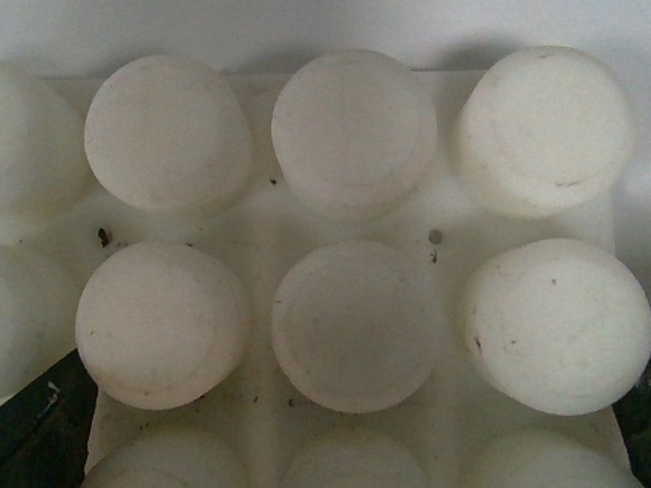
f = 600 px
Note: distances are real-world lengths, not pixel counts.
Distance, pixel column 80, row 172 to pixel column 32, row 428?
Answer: 45 millimeters.
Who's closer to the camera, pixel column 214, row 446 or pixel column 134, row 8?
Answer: Pixel column 214, row 446.
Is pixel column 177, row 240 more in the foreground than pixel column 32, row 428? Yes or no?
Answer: No.
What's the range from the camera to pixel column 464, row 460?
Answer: 101 millimeters.
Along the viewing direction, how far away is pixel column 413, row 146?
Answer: 89 millimeters.
